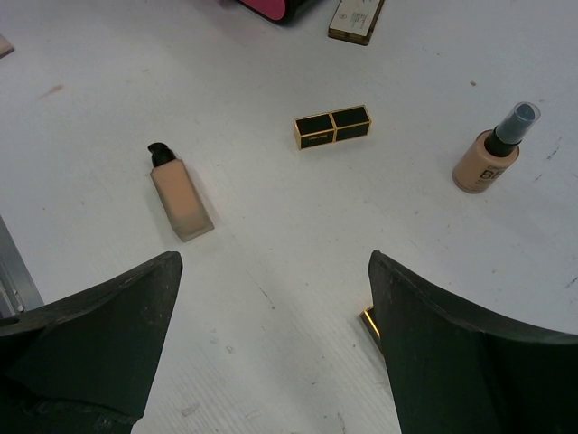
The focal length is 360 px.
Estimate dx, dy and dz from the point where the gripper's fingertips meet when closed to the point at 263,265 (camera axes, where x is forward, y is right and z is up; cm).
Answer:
(16.5, -1.7, -2.1)

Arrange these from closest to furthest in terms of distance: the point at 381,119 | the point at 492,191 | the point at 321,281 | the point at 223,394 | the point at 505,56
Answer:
the point at 223,394 → the point at 321,281 → the point at 492,191 → the point at 381,119 → the point at 505,56

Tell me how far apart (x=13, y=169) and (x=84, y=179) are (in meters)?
0.079

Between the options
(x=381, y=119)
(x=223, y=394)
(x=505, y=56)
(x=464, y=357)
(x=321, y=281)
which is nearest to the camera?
(x=464, y=357)

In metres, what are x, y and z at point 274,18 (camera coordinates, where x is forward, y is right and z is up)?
(0.423, -0.018, 0.245)

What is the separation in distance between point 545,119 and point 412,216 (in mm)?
192

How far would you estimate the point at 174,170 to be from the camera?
1.049ft

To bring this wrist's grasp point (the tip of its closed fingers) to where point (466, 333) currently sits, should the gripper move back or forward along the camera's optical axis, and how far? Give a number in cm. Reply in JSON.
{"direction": "back", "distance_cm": 7.9}

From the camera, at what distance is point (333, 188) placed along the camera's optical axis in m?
0.344

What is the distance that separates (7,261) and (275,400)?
0.895 ft

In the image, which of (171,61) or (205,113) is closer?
(205,113)

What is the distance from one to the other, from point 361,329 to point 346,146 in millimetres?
181

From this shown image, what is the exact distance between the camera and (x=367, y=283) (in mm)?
305

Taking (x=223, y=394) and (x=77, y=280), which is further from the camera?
(x=77, y=280)

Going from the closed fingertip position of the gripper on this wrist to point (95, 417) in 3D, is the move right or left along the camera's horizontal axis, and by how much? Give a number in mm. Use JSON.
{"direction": "left", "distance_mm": 42}

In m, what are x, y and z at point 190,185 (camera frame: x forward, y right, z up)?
(0.314, -0.088, 0.032)

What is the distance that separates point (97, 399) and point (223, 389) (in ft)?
0.674

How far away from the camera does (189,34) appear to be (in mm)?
436

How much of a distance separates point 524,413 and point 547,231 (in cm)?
33.0

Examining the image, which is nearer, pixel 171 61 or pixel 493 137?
pixel 493 137

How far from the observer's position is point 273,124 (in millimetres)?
376

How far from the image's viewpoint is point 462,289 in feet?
0.987

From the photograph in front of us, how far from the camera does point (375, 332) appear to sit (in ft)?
0.922

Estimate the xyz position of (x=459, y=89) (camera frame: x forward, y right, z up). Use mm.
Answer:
(390, 189, 148)

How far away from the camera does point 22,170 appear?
361 mm

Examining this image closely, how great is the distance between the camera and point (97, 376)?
87 mm

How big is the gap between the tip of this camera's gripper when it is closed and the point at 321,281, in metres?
0.165
